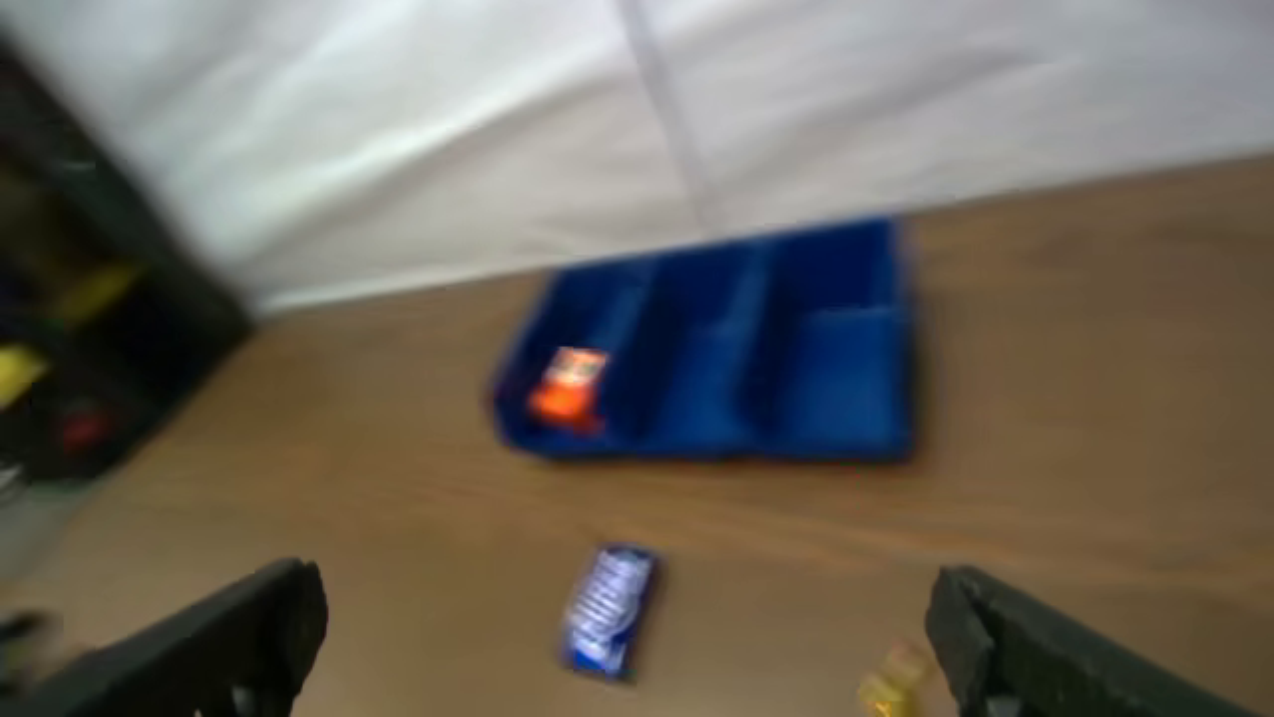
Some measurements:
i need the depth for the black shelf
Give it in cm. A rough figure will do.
97 cm.

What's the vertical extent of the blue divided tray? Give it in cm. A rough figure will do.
8 cm.

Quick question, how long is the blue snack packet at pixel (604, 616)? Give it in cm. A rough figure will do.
8 cm.

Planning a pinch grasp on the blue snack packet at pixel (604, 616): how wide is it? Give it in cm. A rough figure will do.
4 cm.

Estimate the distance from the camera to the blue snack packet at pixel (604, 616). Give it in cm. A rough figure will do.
39 cm.

